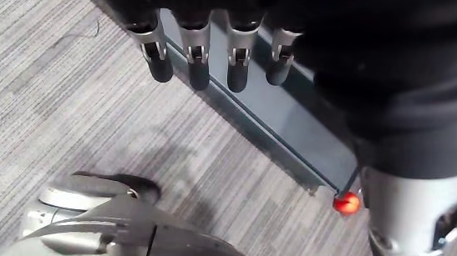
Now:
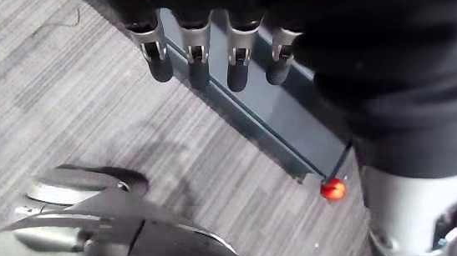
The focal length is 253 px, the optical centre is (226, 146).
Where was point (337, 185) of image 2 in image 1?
[350, 199]
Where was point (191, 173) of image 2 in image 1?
[203, 181]
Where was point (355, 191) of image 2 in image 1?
hidden
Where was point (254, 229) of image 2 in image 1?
[264, 242]
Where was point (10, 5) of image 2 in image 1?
[34, 17]
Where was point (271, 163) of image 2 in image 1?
[282, 174]
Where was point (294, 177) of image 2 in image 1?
[306, 189]
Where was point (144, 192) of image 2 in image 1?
[155, 200]
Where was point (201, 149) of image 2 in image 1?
[213, 158]
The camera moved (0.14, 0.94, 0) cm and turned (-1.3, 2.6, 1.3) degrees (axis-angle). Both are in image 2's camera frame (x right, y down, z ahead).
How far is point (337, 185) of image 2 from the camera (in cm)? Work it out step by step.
Same point in image 1: (350, 199)
Lens distortion: small
With the camera's turn undone = (350, 199) rotated by (1.3, -2.6, -1.3) degrees = (337, 189)
Parallax in y = 189 − 185 = 4 px, too small to triangulate
Estimated depth ≈ 65.5 cm
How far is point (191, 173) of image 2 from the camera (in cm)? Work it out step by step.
Same point in image 1: (203, 181)
Lens distortion: small
With the camera's turn undone = (203, 181) rotated by (1.3, -2.6, -1.3) degrees = (192, 176)
Parallax in y = 176 − 173 = 3 px, too small to triangulate
Estimated depth ≈ 59.5 cm
